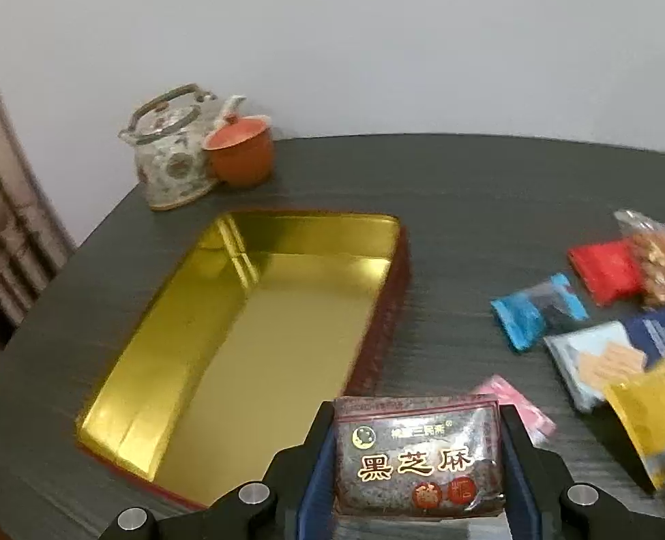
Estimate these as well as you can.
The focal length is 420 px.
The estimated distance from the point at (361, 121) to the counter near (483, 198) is 22.9cm.
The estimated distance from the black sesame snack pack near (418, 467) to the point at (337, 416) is 2.5cm.
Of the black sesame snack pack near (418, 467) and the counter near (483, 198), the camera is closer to the black sesame snack pack.
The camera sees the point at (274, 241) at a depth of 37.7cm.
